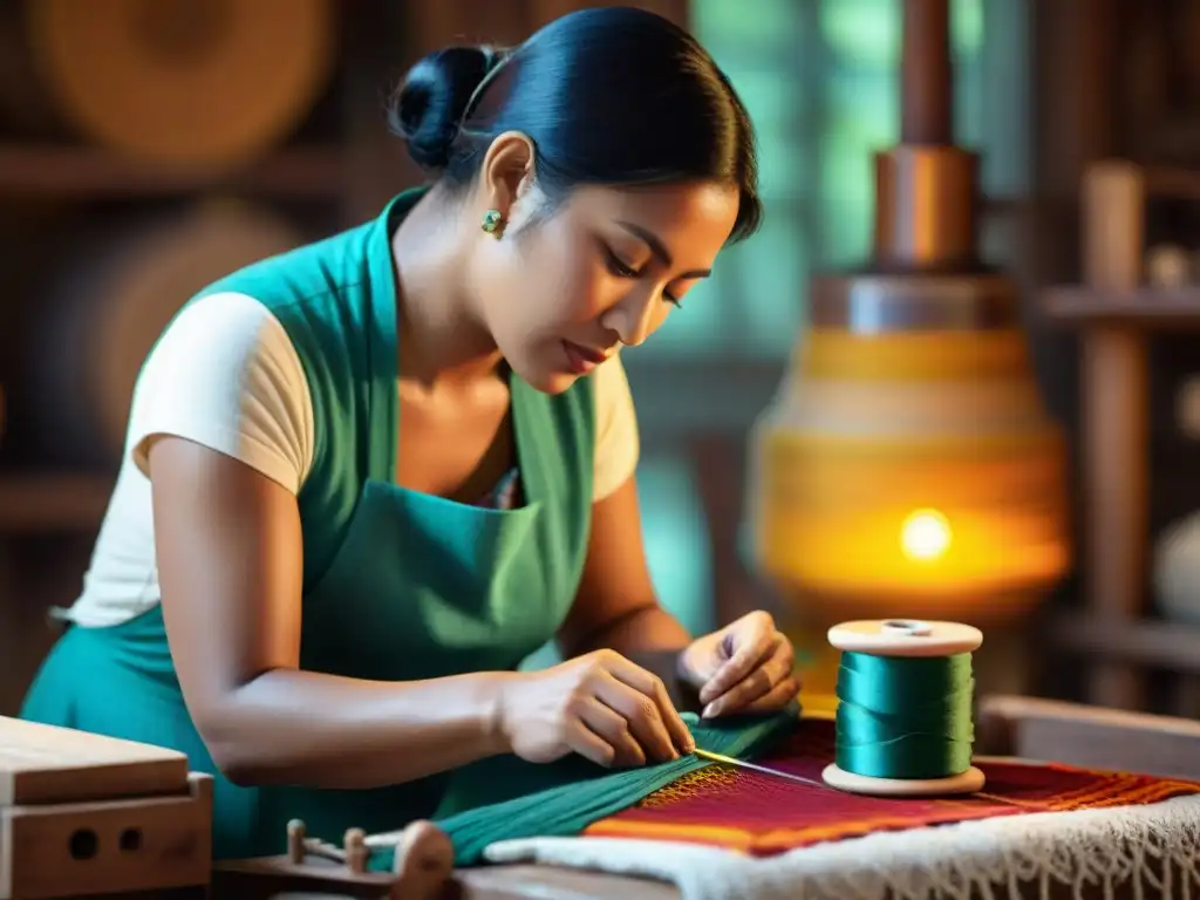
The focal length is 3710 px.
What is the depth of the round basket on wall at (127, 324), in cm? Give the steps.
Edge pixels: (261, 210), (61, 448)
Physical size ≈ 29.0 cm
Size in pixels = sqrt((261 - 61)^2 + (448 - 210)^2) = 311 px
Depth = focal length * physical size / size in pixels = 3710 * 29.0 / 311 = 345.9 cm
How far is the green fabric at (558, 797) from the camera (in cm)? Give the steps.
Edge pixels: (371, 846), (795, 721)
Physical size ≈ 27.1 cm
Size in pixels = sqrt((795 - 371)^2 + (846 - 721)^2) = 442 px
Depth = focal length * physical size / size in pixels = 3710 * 27.1 / 442 = 227.5 cm
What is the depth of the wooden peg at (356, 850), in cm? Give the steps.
Edge pixels: (356, 828), (356, 873)
Physical size ≈ 2.6 cm
Size in pixels = 873 - 828 = 45 px
Depth = focal length * physical size / size in pixels = 3710 * 2.6 / 45 = 214.4 cm
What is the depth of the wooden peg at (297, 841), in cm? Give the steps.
Edge pixels: (296, 819), (296, 864)
Physical size ≈ 2.7 cm
Size in pixels = 864 - 819 = 45 px
Depth = focal length * physical size / size in pixels = 3710 * 2.7 / 45 = 222.6 cm
